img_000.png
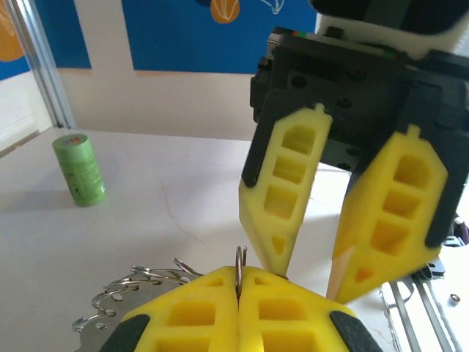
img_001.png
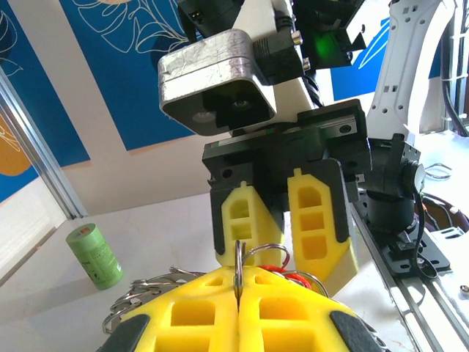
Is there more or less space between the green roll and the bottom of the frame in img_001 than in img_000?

less

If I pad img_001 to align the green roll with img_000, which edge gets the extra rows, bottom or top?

bottom

